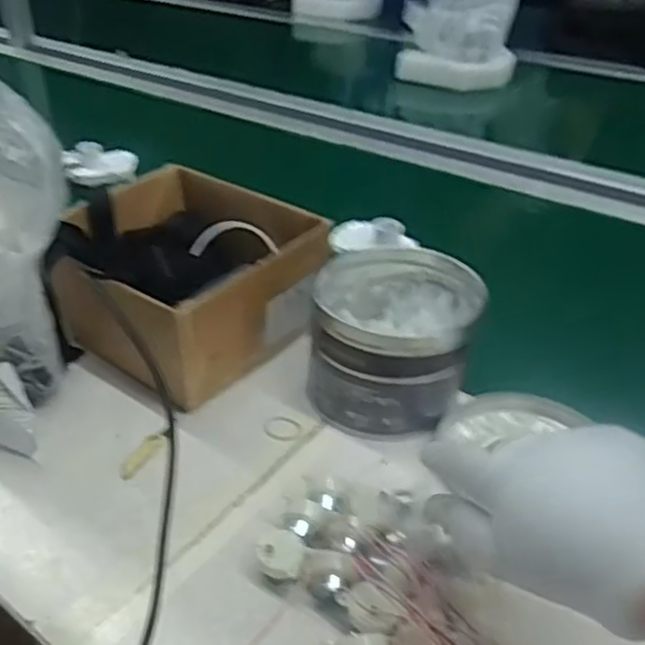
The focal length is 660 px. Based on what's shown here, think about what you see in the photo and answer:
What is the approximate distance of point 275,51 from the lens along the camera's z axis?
1.676 meters

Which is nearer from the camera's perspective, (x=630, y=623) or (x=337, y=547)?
(x=630, y=623)

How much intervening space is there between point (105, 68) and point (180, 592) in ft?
4.069

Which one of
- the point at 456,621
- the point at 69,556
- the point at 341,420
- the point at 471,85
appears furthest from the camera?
the point at 471,85

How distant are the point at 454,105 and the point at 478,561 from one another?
108.0 cm

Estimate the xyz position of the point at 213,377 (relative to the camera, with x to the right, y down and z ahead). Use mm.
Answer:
(-93, 48, 548)

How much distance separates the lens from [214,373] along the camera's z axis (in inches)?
21.52

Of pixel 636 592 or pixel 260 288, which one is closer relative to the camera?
pixel 636 592

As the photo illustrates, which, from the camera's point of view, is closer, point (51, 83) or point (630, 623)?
point (630, 623)

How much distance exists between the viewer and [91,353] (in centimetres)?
60.6

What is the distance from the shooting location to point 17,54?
1.439m

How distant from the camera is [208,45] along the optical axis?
67.66 inches

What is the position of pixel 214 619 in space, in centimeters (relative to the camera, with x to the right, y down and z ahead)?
(-6.8, 19.0, 39.0)

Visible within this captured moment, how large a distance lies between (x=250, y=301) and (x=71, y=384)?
0.559 ft

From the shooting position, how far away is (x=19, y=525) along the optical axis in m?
0.440

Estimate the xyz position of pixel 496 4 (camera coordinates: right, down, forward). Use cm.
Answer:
(25.1, -47.2, 121.6)

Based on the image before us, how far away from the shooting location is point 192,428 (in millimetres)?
534

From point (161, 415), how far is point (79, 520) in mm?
122

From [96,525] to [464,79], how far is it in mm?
1019

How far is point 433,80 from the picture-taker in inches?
49.02

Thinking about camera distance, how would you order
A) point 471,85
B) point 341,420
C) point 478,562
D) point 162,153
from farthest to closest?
point 162,153, point 471,85, point 341,420, point 478,562

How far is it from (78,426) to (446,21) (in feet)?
3.157

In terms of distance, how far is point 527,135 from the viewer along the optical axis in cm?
195.8
